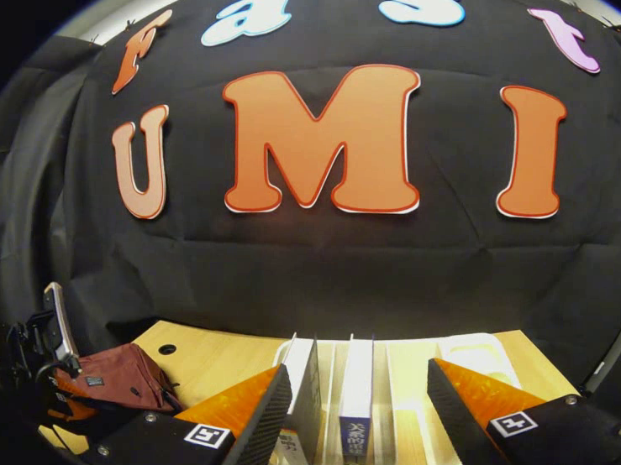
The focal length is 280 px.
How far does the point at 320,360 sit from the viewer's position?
1.206 ft

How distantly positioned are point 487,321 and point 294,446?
538mm

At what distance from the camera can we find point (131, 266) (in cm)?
66.0

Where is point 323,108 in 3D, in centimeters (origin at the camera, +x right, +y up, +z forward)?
(1.5, 22.8, 39.3)

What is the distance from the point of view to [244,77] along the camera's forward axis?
409 millimetres

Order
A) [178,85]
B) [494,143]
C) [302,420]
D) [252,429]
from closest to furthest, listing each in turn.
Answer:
[252,429], [302,420], [494,143], [178,85]

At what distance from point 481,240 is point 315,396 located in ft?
1.33

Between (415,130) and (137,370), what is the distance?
70.1 centimetres

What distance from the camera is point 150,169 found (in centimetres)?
51.3

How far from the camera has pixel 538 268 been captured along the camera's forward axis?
1.333ft

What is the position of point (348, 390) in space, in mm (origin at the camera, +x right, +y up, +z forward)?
(31, -170, 212)

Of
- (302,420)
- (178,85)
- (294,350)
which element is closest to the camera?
(302,420)

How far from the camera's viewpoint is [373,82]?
1.194 feet

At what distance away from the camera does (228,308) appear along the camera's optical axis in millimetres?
609

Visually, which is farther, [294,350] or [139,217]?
[139,217]

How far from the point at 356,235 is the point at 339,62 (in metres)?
0.35

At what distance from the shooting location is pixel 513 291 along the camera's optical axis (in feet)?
1.47

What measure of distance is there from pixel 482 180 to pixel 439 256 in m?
0.17

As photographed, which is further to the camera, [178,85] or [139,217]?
[139,217]

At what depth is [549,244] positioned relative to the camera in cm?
37.8

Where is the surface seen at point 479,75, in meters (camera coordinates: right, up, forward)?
(0.274, 0.321, 0.317)

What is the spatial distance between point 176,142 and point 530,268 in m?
0.79

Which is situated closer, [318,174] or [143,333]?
[318,174]
